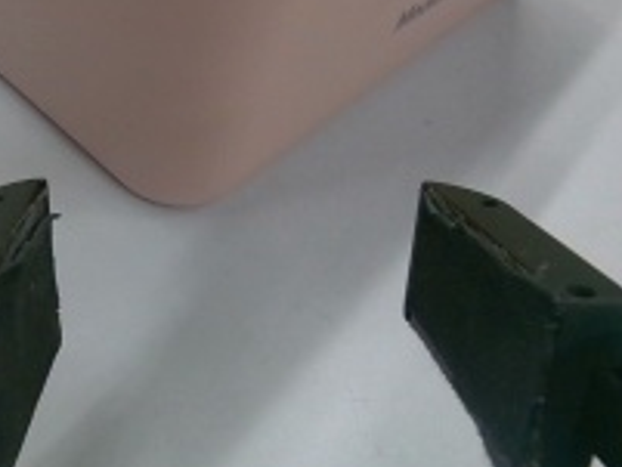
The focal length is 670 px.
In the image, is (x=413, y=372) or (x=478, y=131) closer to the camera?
(x=413, y=372)

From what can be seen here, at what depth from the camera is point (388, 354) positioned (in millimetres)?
168

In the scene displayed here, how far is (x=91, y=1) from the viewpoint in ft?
0.446

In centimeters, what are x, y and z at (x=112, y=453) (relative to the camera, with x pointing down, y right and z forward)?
(4.5, -4.1, 13.3)

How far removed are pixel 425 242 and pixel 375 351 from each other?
0.219ft

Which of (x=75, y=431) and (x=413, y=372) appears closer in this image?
(x=75, y=431)

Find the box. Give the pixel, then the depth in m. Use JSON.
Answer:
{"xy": [202, 23], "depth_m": 0.125}

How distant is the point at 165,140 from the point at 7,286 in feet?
0.255

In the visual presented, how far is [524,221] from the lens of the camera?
9.9cm

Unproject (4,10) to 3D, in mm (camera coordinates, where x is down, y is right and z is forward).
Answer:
(-56, -76, 157)

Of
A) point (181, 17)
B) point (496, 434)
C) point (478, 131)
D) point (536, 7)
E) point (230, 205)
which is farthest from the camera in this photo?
point (536, 7)

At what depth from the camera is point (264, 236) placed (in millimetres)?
177

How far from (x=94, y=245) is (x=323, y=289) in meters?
0.058

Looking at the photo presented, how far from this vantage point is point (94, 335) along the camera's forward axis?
14.6 centimetres

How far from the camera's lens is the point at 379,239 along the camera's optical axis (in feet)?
0.617

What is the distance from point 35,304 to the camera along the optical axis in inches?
3.58

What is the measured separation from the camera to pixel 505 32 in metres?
0.266

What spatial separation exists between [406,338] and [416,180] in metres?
0.054
